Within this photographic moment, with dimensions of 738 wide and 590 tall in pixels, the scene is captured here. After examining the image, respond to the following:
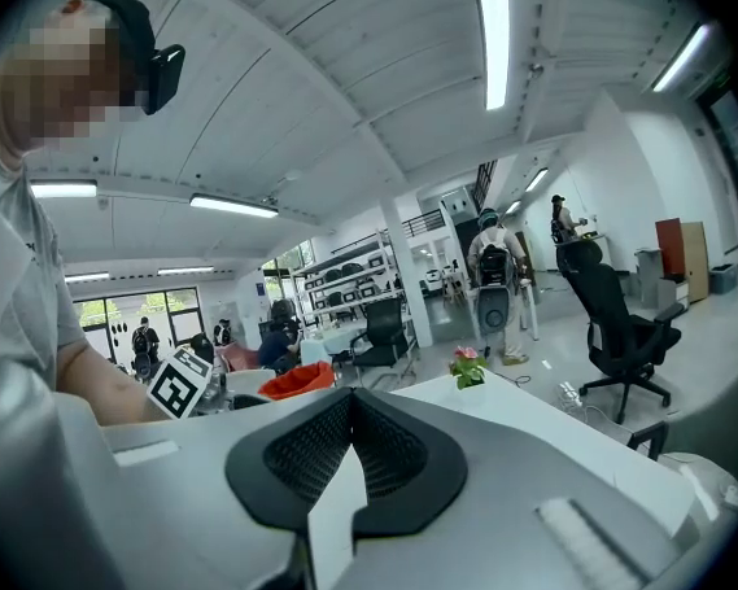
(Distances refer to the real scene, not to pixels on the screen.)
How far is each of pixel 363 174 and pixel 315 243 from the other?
3047 millimetres

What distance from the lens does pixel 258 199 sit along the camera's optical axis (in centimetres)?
255.1

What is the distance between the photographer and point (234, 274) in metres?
4.867

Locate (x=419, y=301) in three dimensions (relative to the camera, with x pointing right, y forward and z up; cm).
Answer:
(83.6, 320.1, -10.7)

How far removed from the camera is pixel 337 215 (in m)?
3.665

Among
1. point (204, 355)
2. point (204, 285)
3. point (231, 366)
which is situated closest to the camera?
point (204, 355)

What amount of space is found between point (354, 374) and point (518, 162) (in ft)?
15.366

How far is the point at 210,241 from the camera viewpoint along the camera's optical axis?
3160mm

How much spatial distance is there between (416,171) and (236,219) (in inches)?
125.36

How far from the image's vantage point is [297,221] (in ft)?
11.108

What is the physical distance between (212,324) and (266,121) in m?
5.066

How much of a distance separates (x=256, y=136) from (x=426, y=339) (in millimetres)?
3559

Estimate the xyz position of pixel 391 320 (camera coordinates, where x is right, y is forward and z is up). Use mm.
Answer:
(250, 2197, -292)

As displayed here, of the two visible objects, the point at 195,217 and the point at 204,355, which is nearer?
the point at 204,355

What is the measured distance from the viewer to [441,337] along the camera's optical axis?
3333 mm

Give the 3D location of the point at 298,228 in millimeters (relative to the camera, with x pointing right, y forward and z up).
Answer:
(-1529, 4019, 1461)

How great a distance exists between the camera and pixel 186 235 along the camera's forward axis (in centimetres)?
255.2

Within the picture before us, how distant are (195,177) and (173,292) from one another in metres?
4.035

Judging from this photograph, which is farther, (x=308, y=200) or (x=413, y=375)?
(x=308, y=200)

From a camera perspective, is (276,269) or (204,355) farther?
(276,269)

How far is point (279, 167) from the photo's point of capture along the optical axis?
81.46 inches

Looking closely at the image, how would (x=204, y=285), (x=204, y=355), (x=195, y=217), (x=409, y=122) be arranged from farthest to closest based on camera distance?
(x=204, y=285), (x=195, y=217), (x=409, y=122), (x=204, y=355)

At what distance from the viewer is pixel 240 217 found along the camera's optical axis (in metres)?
2.804
